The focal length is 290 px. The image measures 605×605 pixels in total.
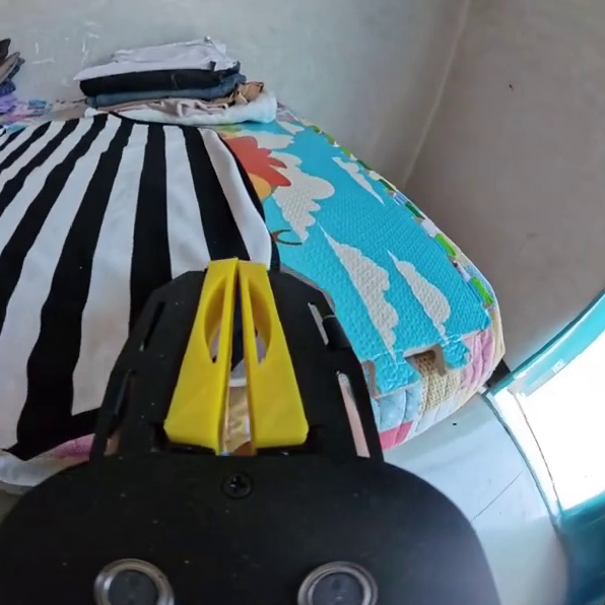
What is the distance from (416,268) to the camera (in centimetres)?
39.5

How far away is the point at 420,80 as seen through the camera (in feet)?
4.287

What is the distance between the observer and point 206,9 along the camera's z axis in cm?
65.3

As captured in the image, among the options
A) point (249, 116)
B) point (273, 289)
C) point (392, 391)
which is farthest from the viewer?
point (249, 116)

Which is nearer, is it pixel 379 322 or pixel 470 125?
pixel 379 322

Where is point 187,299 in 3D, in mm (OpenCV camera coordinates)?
(-38, 0, 90)

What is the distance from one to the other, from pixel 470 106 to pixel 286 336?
1.966m

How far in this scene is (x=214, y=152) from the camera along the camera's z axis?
45.1 centimetres

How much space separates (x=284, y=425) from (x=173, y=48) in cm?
99.4

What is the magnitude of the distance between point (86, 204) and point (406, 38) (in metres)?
1.706

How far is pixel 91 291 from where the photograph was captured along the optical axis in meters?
0.216

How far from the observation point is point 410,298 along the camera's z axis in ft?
1.145

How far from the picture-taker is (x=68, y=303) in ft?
0.659

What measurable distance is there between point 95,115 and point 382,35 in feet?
4.517

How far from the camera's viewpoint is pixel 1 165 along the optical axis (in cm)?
28.2

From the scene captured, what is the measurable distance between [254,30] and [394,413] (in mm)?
1303

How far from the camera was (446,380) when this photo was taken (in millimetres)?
320

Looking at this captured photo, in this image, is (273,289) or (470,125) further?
(470,125)

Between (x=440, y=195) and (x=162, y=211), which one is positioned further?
(x=440, y=195)

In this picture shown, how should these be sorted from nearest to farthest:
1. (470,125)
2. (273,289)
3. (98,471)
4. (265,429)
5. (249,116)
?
(98,471) < (265,429) < (273,289) < (249,116) < (470,125)

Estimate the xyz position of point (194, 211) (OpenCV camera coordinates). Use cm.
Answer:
(-13.3, -11.3, 32.8)

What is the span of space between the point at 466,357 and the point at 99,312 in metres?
0.403

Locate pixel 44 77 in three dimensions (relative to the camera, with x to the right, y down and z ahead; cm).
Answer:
(-91.7, -83.0, 54.5)
